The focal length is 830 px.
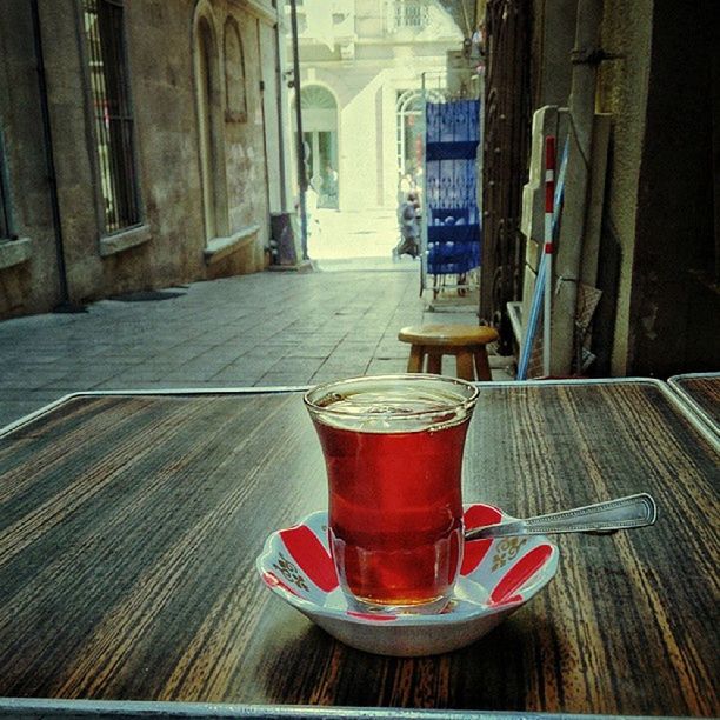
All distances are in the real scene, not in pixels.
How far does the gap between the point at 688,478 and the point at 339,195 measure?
2626 centimetres

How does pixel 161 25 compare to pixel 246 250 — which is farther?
pixel 246 250

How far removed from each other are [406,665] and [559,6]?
404 cm

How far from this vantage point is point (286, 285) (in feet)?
33.6

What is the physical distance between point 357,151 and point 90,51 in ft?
61.3

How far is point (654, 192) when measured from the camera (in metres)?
2.78

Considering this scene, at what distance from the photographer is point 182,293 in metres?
9.40

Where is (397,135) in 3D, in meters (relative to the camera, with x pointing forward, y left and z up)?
(26.14, -1.17, 7.05)

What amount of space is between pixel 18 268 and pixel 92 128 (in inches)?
70.9

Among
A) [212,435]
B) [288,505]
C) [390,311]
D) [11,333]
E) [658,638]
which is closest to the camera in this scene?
[658,638]

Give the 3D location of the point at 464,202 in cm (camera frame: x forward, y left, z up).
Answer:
(927, -116, 175)

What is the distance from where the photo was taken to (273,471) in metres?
1.19

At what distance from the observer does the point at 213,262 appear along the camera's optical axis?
11625mm

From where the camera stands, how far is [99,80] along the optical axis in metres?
8.40

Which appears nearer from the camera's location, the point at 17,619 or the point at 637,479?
the point at 17,619

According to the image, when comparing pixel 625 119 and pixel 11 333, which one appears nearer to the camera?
pixel 625 119

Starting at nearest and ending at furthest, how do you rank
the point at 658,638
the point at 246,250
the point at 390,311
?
1. the point at 658,638
2. the point at 390,311
3. the point at 246,250

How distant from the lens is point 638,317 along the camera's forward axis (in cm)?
293

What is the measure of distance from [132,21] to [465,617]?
948 cm

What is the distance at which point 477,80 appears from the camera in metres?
11.3

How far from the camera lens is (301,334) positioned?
255 inches

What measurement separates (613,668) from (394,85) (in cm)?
2625

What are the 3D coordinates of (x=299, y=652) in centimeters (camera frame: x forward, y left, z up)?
(71, 5, -25)
